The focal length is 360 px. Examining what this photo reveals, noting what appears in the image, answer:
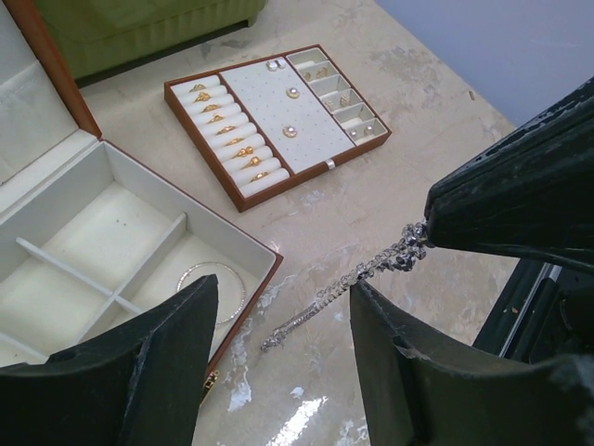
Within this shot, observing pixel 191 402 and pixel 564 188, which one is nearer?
pixel 564 188

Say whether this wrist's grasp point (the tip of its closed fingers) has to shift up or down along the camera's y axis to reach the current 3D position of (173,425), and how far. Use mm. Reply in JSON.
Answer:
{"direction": "down", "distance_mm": 29}

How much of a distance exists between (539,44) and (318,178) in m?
0.41

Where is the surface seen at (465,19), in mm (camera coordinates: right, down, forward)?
(257, -327, 566)

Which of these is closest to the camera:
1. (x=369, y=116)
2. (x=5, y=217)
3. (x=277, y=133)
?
(x=5, y=217)

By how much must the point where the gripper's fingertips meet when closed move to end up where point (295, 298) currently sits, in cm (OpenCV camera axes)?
(0.1, 4.3, 18.8)

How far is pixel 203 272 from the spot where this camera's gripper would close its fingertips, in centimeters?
18.5

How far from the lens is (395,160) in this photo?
0.45 m

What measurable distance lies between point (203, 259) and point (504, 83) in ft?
1.82

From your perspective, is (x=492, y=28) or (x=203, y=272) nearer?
(x=203, y=272)

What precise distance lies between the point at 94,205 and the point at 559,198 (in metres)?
0.33

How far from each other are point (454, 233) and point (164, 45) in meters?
0.41

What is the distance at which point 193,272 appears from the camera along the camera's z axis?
313mm

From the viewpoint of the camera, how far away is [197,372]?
0.12 metres

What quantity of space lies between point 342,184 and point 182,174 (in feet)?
0.56

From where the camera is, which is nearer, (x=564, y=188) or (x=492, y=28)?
(x=564, y=188)

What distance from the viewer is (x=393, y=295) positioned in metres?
0.37

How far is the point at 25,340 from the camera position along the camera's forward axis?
25.9 cm

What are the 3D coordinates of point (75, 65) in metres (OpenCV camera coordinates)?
(-0.207, -0.146, 0.326)

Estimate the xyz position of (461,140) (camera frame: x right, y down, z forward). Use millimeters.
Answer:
(225, -121, 510)

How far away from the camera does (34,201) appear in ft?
0.81

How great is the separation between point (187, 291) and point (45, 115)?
214mm

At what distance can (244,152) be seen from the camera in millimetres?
358

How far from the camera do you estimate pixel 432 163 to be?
47.2cm

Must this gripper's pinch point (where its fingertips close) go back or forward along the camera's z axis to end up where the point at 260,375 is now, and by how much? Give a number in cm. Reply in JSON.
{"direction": "forward", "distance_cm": 15.0}

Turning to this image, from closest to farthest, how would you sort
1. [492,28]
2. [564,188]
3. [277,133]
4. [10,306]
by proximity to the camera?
[564,188] < [10,306] < [277,133] < [492,28]

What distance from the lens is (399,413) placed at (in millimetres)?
78
